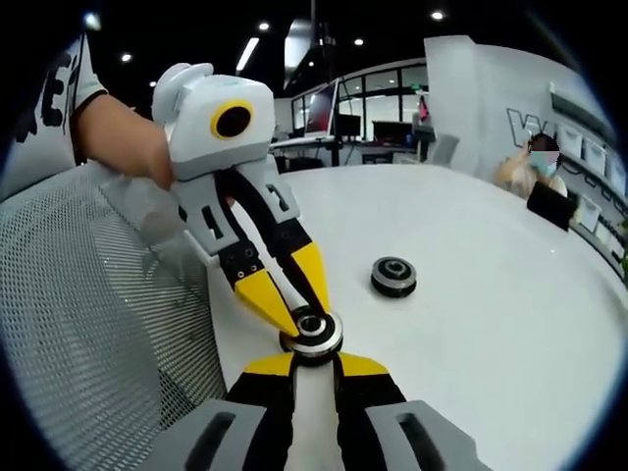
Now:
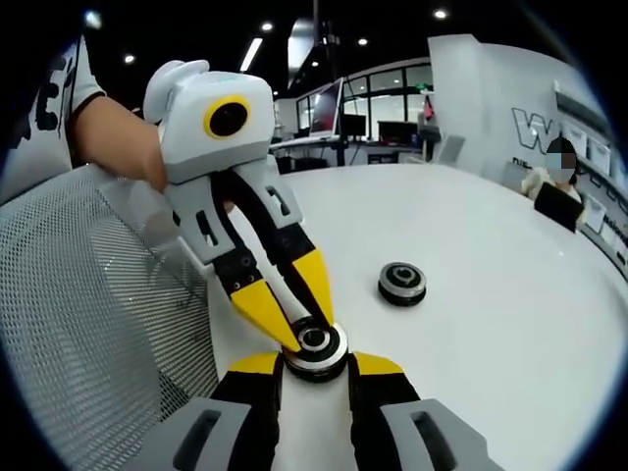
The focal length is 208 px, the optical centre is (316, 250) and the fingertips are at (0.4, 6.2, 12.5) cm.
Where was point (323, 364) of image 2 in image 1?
[319, 348]
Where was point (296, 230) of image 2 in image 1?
[295, 224]
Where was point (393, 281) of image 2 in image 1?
[385, 273]
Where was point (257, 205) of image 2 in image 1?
[258, 201]
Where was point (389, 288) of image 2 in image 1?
[381, 281]
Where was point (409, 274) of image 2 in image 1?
[400, 267]
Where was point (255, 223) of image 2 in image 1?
[256, 218]
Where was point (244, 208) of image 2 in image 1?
[246, 204]
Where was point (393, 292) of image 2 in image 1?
[385, 284]
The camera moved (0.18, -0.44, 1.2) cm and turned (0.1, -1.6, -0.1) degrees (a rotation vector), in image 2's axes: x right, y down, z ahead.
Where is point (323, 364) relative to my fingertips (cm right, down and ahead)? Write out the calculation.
Same point in image 1: (319, 348)
Lens distortion: too large to triangulate
Estimated depth ~ 10.6 cm
Right of the camera ~ 0.4 cm
Down from the camera ~ 6.5 cm
From the fingertips = (right, down, depth) - fingertips = (0.4, 6.5, 10.6) - (0.4, 6.2, 12.5) = (0.0, 0.3, -1.9) cm
Would the fingertips close on that exact spot? yes
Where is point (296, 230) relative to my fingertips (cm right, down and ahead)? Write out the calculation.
Same point in image 1: (295, 224)
Lens distortion: small
With the camera's turn undone = (295, 224) rotated by (-0.1, 1.6, 0.1) degrees = (301, 224)
Disparity in y = 224 - 230 = -6 px, too small to triangulate
Estimated depth ~ 13.2 cm
Right of the camera = (x - centre x) * depth / focal length = (296 - 316) * 13.2 / 208 = -1.3 cm
Down from the camera = (y - centre y) * depth / focal length = (230 - 250) * 13.2 / 208 = -1.3 cm
From the fingertips = (right, down, depth) - fingertips = (-1.3, -1.3, 13.2) - (0.4, 6.2, 12.5) = (-1.7, -7.5, 0.7) cm
Would the fingertips close on that exact spot? no
